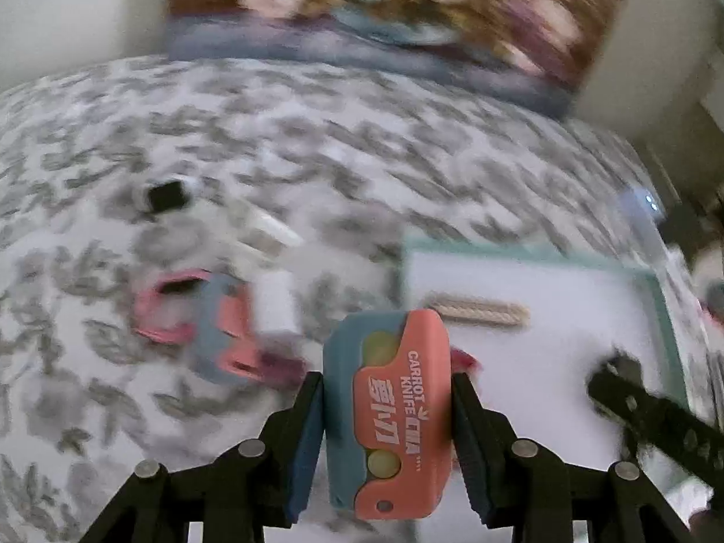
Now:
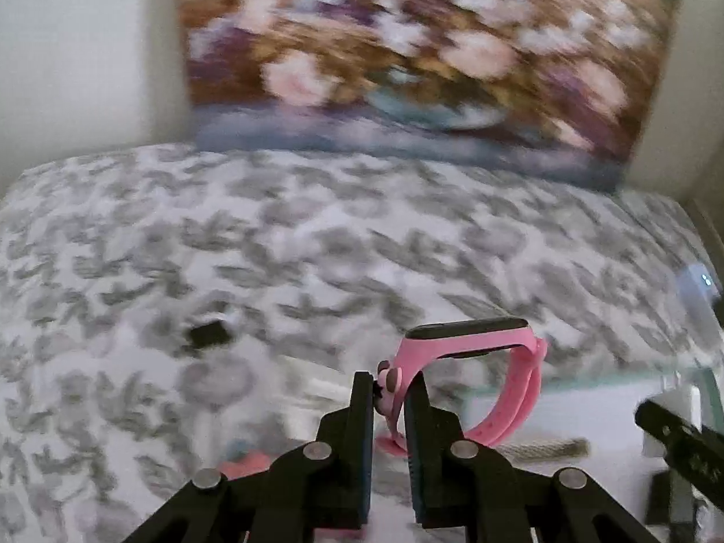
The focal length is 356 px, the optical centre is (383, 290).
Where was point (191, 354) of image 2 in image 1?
[148, 219]
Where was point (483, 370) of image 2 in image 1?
[424, 235]
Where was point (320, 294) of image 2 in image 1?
[274, 167]
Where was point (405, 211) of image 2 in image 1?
[359, 107]
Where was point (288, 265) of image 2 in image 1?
[247, 141]
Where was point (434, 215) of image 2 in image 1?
[385, 112]
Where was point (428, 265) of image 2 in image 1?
[377, 148]
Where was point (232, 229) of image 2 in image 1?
[196, 118]
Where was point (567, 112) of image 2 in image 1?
[519, 39]
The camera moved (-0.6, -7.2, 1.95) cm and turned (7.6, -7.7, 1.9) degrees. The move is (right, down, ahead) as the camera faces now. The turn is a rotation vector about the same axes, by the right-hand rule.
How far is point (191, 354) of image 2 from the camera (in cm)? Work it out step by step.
In image 1: (148, 219)
Lens distortion: too large to triangulate
Estimated depth ≈ 26.0 cm
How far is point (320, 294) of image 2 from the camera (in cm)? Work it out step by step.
In image 1: (274, 167)
Lens distortion: too large to triangulate
Estimated depth ≈ 29.9 cm
